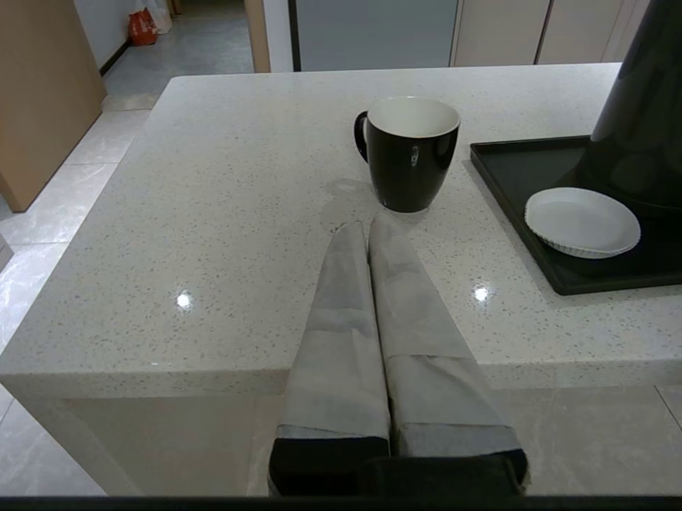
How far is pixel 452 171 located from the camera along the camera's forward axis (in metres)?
0.56

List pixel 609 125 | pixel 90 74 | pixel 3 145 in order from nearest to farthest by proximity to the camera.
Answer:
pixel 609 125 → pixel 3 145 → pixel 90 74

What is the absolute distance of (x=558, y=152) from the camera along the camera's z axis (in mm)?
573

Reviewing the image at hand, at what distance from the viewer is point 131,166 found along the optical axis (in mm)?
561

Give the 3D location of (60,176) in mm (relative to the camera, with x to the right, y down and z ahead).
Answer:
(-1301, -366, 2078)

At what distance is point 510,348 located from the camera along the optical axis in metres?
0.37

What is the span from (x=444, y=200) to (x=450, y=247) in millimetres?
79

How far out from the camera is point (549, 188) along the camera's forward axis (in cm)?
51.6

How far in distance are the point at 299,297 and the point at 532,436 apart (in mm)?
1007

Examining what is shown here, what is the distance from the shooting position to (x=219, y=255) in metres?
0.44

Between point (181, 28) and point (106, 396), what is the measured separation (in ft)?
13.78

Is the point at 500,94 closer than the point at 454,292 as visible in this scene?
No

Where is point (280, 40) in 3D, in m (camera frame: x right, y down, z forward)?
(-0.246, -0.879, 1.877)

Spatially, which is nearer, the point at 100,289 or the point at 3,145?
the point at 100,289

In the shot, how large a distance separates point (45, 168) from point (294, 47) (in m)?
1.23

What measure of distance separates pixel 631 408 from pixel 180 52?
3.50 m

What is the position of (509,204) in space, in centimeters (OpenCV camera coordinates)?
(17.4, -5.3, 48.4)

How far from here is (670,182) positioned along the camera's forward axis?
0.46 m

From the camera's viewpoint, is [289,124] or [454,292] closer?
[454,292]

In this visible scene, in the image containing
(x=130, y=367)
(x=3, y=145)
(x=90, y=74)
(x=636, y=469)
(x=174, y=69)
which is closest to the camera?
(x=130, y=367)

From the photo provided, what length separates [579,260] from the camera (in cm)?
43.3

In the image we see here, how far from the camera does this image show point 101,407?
394 millimetres

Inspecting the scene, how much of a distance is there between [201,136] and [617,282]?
0.52 metres
